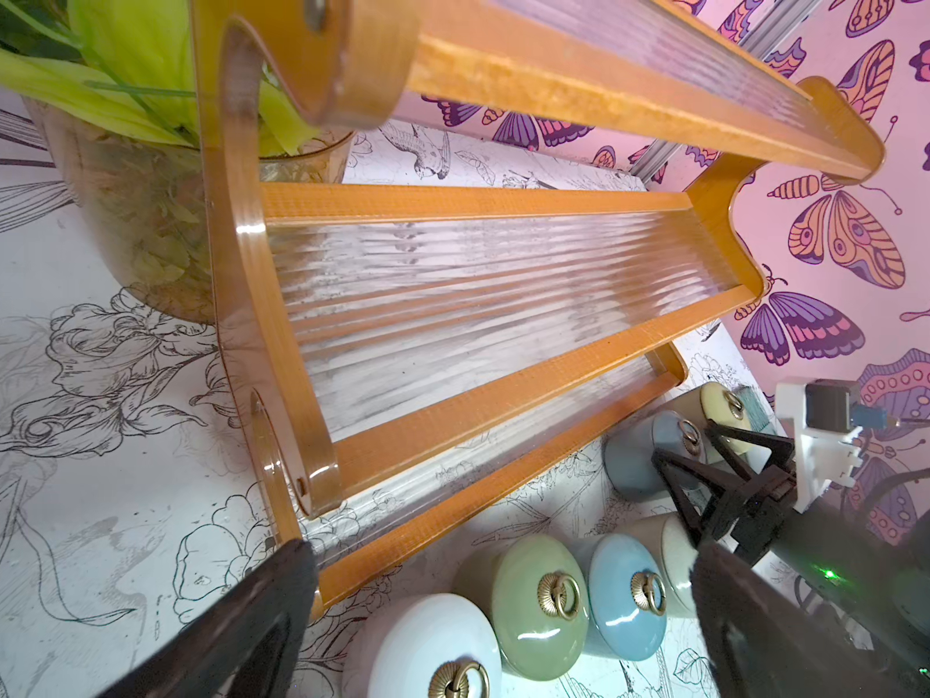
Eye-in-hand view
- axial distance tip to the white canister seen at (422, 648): 5.3 cm.
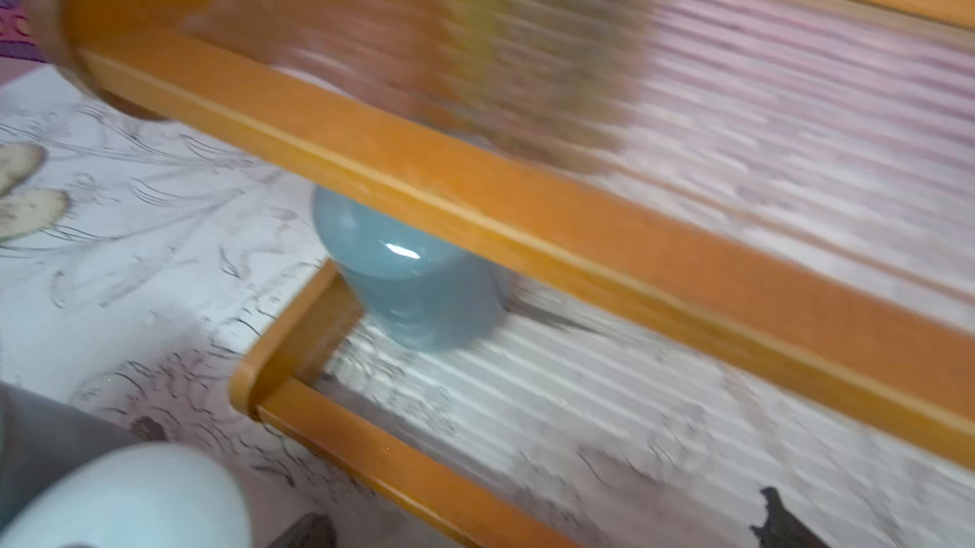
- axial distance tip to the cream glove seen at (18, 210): 20.4 cm.
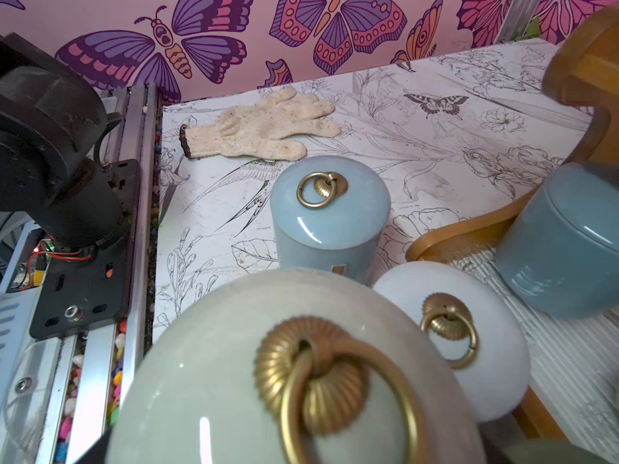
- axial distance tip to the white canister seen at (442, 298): 5.1 cm.
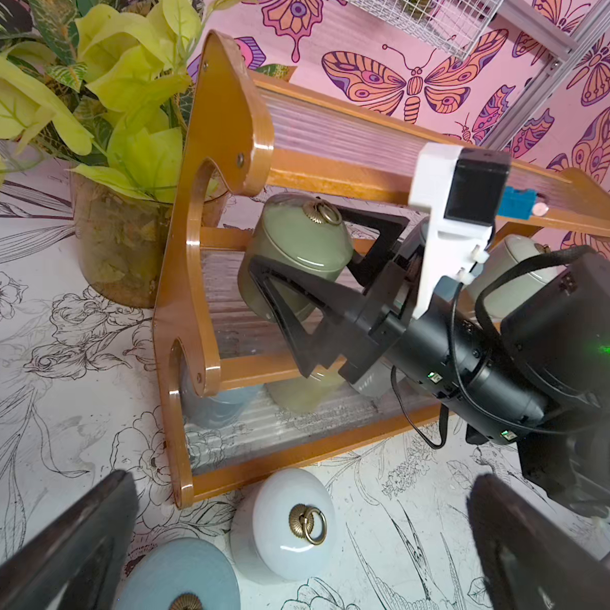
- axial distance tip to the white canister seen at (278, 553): 8.6 cm.
